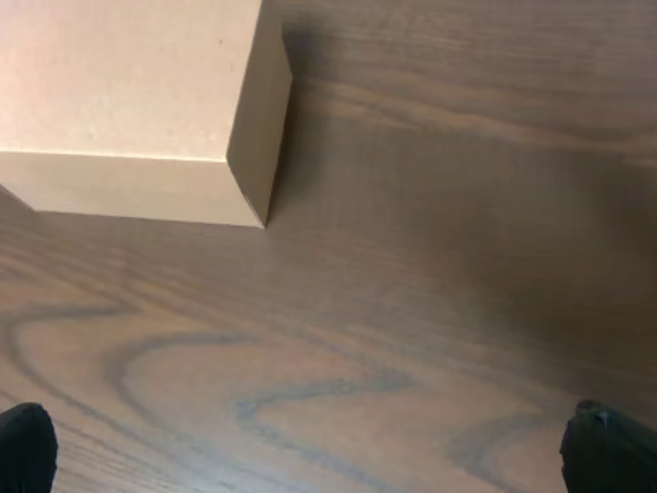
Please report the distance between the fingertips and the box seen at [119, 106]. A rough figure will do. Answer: That's about 27 centimetres.
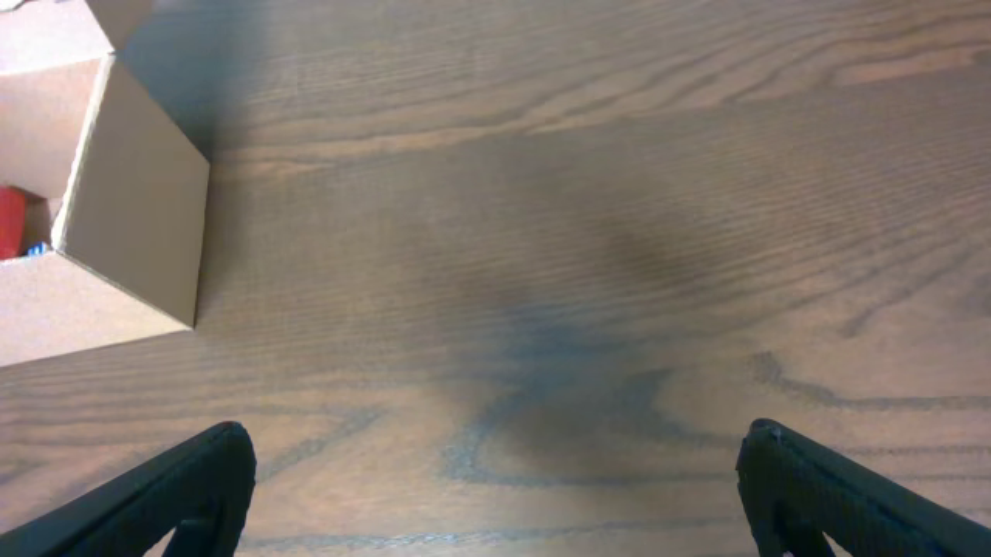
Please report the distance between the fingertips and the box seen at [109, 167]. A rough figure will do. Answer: That's about 27 centimetres.
